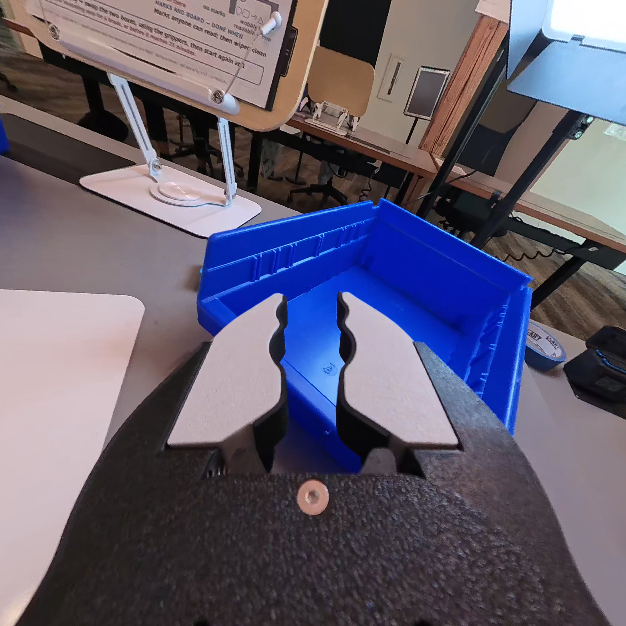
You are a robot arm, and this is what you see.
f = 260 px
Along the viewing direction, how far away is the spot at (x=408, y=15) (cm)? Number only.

395.5

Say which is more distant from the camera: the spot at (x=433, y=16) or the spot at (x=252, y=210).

spot at (x=433, y=16)

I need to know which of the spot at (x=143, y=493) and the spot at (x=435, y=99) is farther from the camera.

spot at (x=435, y=99)

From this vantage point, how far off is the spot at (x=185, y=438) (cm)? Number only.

6.4

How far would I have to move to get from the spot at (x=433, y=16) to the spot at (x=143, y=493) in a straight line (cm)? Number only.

612.5

